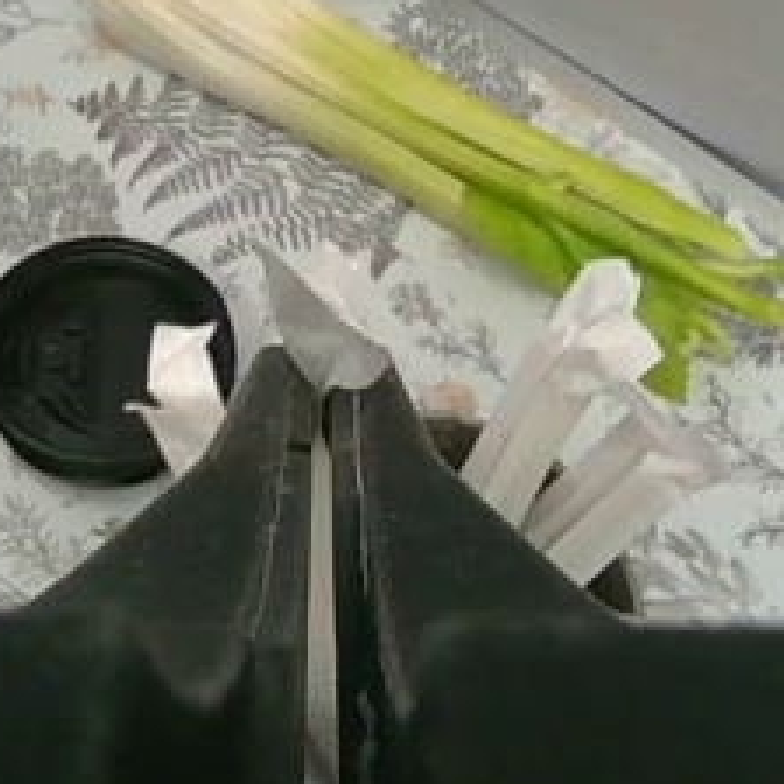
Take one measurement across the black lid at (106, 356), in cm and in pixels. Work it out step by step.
True size ≈ 9.3 cm
Endpoints: (106, 239), (106, 484)
Apparent size = 484 - 239 = 245 px
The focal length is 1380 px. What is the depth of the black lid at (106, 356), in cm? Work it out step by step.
Distance = focal length * true size / apparent size = 1380 * 9.3 / 245 = 52.4 cm
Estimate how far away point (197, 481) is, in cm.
10.5
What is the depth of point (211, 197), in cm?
56.1
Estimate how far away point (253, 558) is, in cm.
8.9
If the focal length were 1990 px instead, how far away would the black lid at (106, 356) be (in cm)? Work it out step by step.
Distance = focal length * true size / apparent size = 1990 * 9.3 / 245 = 75.5 cm
